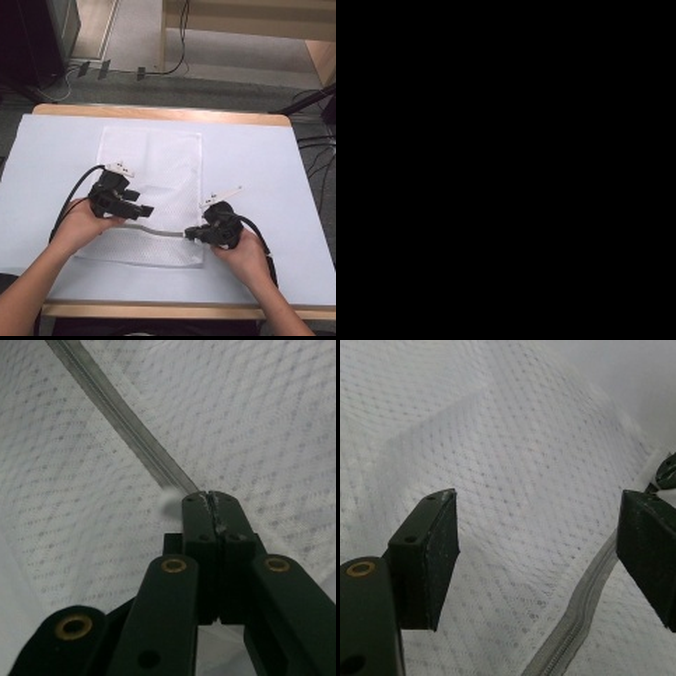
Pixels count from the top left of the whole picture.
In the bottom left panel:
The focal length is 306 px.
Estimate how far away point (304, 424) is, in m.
0.121
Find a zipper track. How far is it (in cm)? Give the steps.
Position in the image: (125, 417)
Edge pixels: (111, 423), (130, 409)
Apparent size = sqrt((130 - 111)^2 + (423 - 409)^2) = 24 px
Physical size: about 1.2 cm
Depth = focal length * physical size / apparent size = 306 * 1.2 / 24 = 15.3 cm
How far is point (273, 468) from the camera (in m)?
0.119
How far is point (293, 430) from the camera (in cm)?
12.1
